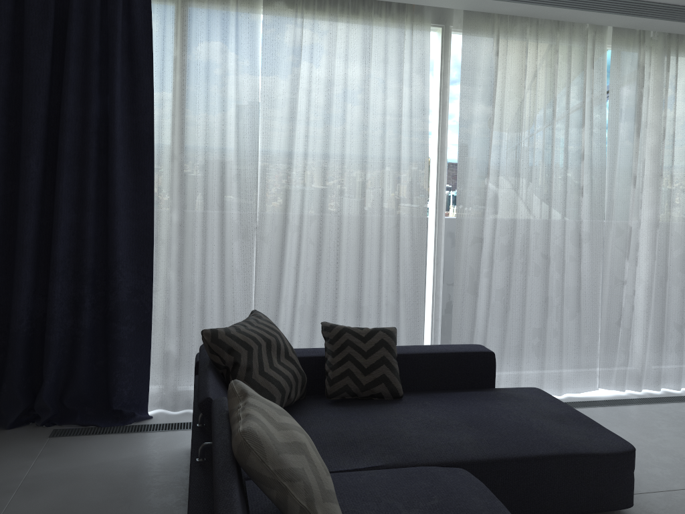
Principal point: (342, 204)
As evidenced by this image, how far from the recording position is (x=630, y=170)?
4117 mm

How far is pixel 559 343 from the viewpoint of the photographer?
405 centimetres

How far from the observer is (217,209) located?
11.7 feet

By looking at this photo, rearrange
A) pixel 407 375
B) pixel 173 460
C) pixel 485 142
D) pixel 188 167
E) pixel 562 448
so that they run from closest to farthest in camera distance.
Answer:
1. pixel 562 448
2. pixel 173 460
3. pixel 407 375
4. pixel 188 167
5. pixel 485 142

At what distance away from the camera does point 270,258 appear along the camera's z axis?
3683mm

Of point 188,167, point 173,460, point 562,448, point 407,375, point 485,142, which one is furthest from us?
point 485,142

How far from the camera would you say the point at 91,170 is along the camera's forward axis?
10.9 feet

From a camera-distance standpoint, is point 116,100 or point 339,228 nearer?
point 116,100

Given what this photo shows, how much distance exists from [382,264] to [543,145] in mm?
1366

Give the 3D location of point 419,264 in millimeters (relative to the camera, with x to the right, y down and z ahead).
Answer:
(506, 396, 3871)

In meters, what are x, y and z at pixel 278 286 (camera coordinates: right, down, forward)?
(-0.39, 0.50, 3.62)

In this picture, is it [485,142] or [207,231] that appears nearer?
[207,231]

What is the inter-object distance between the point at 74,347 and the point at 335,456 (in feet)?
5.95

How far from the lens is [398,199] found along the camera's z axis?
3.78 metres

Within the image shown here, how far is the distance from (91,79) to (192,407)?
2.01m

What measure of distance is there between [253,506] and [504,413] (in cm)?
138

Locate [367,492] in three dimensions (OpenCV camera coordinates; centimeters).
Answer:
(9, 99, 203)

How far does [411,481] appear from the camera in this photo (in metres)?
2.14

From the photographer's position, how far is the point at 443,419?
269 centimetres

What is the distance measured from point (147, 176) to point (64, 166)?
0.44 m

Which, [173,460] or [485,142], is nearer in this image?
[173,460]

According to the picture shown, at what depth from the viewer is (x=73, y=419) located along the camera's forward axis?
331 cm

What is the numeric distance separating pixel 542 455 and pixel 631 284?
2181 millimetres
